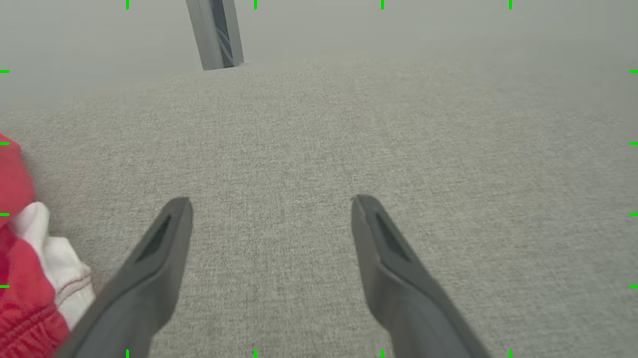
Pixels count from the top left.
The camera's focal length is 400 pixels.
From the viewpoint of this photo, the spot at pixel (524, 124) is 25.0 centimetres away.
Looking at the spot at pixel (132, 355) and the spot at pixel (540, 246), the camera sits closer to the spot at pixel (132, 355).
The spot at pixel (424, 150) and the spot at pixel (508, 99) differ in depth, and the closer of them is the spot at pixel (424, 150).
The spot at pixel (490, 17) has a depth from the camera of 66.3 centimetres.
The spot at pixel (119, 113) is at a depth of 27.7 centimetres.
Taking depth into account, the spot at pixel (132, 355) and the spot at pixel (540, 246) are 16.5 centimetres apart.
